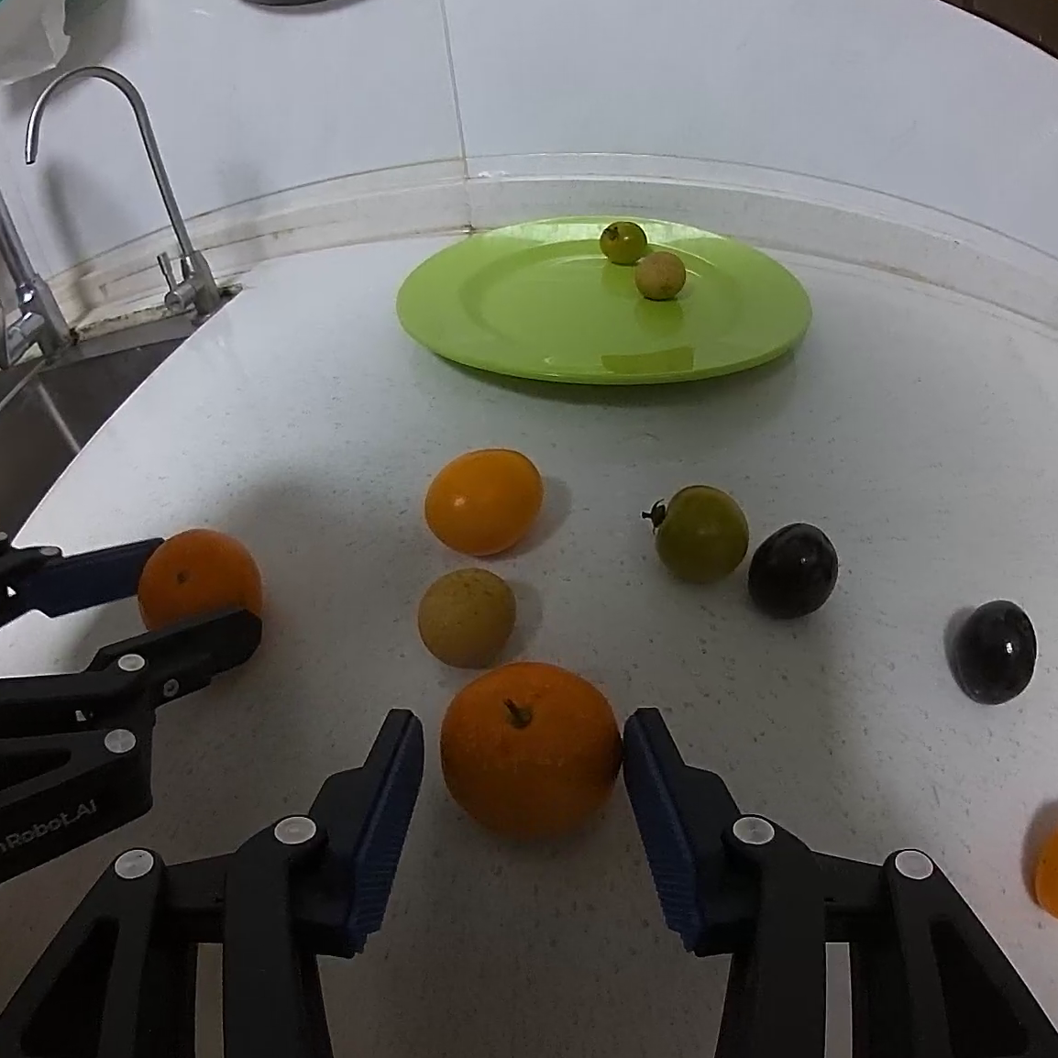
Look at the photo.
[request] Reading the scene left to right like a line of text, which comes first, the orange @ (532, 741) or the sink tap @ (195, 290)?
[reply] the sink tap
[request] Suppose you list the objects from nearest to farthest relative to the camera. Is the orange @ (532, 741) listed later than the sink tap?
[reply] no
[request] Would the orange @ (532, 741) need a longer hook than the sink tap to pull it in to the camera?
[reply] no
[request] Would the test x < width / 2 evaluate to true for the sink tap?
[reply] yes
